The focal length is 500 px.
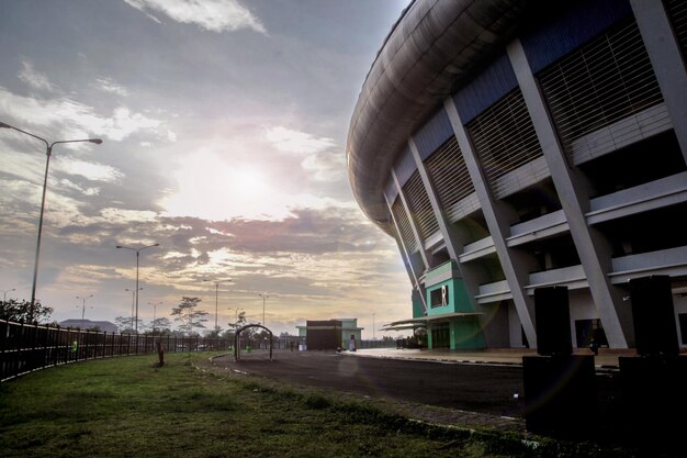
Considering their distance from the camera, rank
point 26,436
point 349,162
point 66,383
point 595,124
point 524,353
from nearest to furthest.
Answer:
point 26,436
point 66,383
point 595,124
point 524,353
point 349,162

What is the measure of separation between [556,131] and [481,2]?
7871 mm

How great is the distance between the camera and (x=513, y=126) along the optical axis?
98.5 feet

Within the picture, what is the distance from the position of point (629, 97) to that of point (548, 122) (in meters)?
4.12

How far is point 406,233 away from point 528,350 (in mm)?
23355

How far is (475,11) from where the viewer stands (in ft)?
82.7

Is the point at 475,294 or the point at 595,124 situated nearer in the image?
the point at 595,124

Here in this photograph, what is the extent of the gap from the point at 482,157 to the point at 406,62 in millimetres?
8006

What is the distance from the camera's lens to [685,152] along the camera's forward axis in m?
21.5

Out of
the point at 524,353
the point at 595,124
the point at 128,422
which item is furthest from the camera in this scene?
the point at 524,353

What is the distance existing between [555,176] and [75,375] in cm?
2431

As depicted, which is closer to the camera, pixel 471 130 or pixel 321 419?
pixel 321 419

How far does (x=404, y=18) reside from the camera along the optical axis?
30.5 metres

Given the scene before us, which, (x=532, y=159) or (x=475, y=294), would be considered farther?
(x=475, y=294)

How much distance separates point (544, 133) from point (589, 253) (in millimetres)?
6808

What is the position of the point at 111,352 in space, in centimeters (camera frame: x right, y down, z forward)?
(-1736, 919, 3775)

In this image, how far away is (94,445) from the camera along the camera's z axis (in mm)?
5758

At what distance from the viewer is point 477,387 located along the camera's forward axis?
42.5 ft

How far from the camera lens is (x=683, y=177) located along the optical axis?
22.8 meters

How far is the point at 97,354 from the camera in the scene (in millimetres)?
32875

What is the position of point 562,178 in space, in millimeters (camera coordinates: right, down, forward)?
(11748, -2709, 27078)

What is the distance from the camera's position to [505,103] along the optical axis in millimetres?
29812

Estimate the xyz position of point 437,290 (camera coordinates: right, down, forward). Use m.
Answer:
(8.38, 5.49, 45.06)
